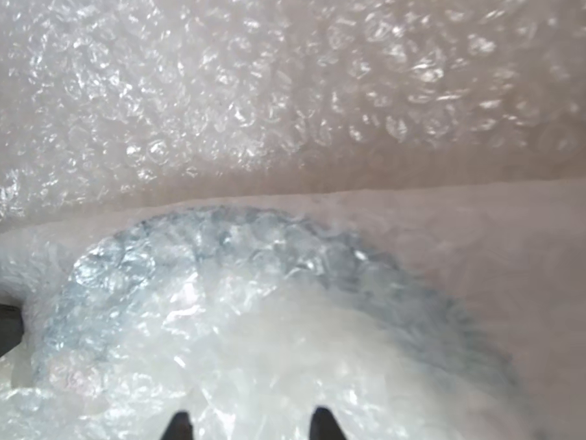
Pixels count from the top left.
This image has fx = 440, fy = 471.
depth of pixel 405,41 ... 14.6 centimeters.
pixel 124,175 / pixel 405,41 distance ... 11.8 centimeters.
pixel 153,57 distance from lens ... 16.8 centimeters.
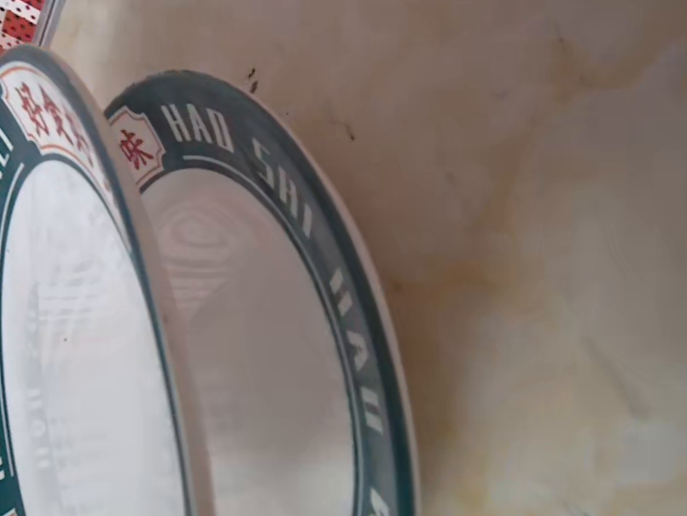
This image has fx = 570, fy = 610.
depth of pixel 7,263 ... 17.8 centimeters.
pixel 336,436 / pixel 502,436 distance ... 3.9 centimeters.
pixel 624,147 distance from lens ... 12.7 centimeters.
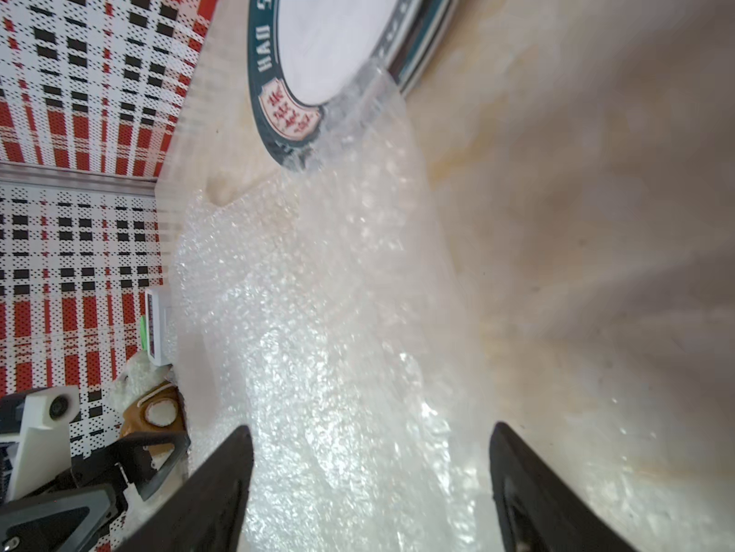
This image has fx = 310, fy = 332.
depth of pixel 478,439 ... 14.1 centimeters.
pixel 0,130 / pixel 478,439 distance ... 89.2 centimeters.
pixel 528,261 distance from lens ... 12.1 centimeters.
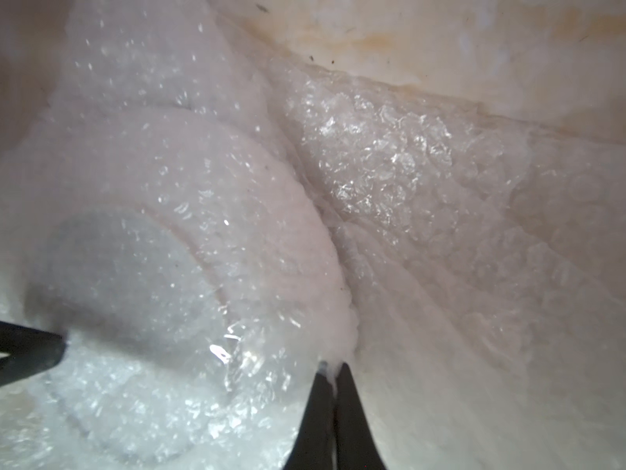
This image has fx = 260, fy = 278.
depth of pixel 349,277 ... 12.8 centimeters.
pixel 77,267 / pixel 349,277 distance ... 12.9 centimeters.
pixel 430,319 distance from lens ... 12.3 centimeters.
